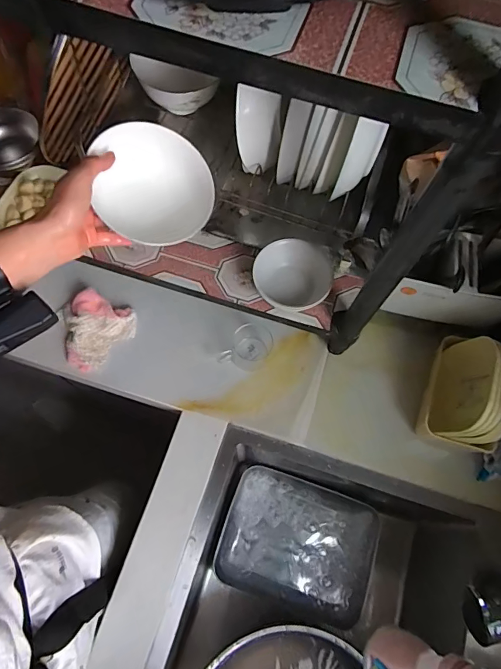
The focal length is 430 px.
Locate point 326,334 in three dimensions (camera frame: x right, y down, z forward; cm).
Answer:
(11.1, 0.0, 62.2)

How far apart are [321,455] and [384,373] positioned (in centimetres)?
17.7

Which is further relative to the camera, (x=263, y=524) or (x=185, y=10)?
(x=263, y=524)

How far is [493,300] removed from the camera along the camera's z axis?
1.826 ft

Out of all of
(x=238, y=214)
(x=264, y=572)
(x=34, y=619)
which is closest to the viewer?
(x=34, y=619)

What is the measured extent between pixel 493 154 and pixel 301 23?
15.1 cm

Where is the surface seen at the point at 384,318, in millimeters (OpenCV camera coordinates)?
(223, -26, 711)

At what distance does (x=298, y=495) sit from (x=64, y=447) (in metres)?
0.809

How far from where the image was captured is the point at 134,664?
521 mm

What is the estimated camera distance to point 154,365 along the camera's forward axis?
67.1 centimetres

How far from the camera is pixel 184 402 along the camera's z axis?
2.130 ft

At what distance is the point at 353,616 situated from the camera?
70.8 cm

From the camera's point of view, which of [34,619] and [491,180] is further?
[491,180]

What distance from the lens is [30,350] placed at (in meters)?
0.664

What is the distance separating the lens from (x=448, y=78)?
265 mm

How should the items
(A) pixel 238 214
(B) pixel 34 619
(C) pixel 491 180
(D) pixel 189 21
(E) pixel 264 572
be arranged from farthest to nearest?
(E) pixel 264 572, (A) pixel 238 214, (C) pixel 491 180, (B) pixel 34 619, (D) pixel 189 21

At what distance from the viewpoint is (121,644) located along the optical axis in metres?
0.527

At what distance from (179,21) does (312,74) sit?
9.4cm

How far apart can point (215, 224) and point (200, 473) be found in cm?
37.7

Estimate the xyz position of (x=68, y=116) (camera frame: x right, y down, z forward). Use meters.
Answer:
(-0.244, -0.292, 0.573)

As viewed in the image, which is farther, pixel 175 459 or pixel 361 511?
pixel 361 511

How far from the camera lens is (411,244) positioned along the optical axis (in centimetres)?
38.3

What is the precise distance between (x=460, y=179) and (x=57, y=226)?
1.126ft
